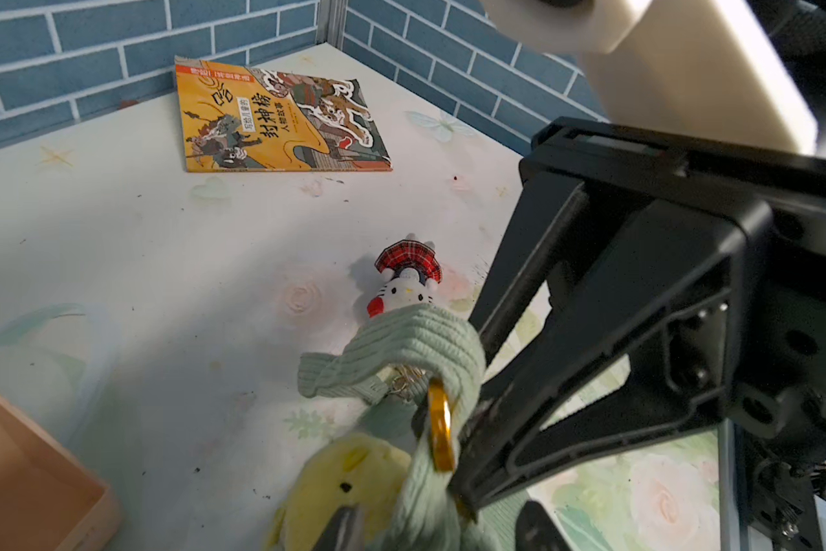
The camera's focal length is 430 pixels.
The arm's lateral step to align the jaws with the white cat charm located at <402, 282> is 3 cm left.
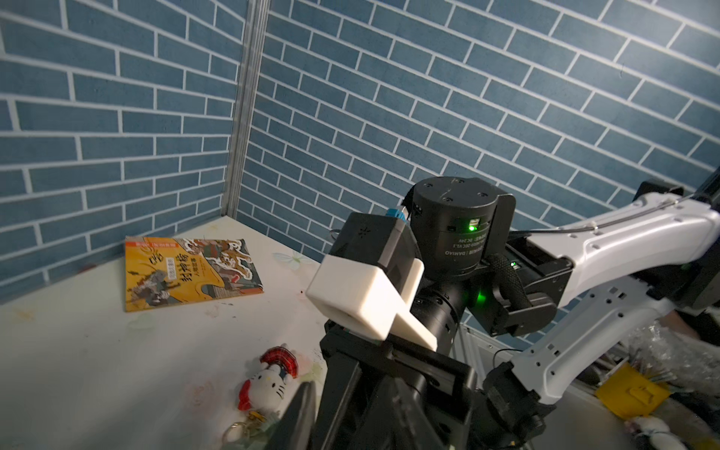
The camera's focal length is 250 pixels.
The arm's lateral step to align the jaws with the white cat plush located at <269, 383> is 12 cm left.
